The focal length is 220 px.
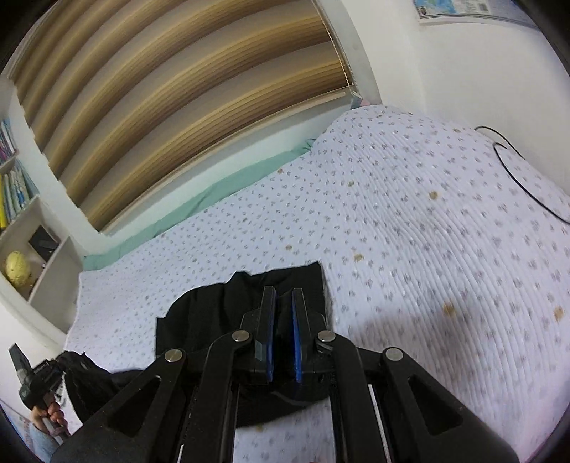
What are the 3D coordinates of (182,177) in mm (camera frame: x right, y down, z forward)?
(-436, -263, 865)

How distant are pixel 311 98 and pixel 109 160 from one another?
34.52 inches

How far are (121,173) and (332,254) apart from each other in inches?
35.93

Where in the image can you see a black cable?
(513,177)

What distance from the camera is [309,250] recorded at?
1.777 feet

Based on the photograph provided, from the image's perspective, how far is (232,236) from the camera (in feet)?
2.397

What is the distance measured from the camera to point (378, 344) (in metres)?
0.321

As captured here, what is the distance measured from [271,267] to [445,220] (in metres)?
0.418

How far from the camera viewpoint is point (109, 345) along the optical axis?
58.8 centimetres

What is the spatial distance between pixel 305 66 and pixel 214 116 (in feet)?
1.235

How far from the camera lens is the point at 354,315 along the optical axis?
378 mm

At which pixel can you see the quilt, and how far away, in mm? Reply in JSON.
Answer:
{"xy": [428, 232], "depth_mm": 318}

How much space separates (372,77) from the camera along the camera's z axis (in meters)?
0.509

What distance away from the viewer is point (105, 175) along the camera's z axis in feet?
2.374

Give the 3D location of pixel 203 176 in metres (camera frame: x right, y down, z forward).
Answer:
(-0.340, -0.265, 0.879)

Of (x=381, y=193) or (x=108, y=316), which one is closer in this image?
(x=381, y=193)

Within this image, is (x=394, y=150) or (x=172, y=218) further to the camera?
(x=172, y=218)

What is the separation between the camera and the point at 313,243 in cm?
55.0

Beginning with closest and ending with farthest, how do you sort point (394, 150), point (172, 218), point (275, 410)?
point (275, 410) → point (394, 150) → point (172, 218)
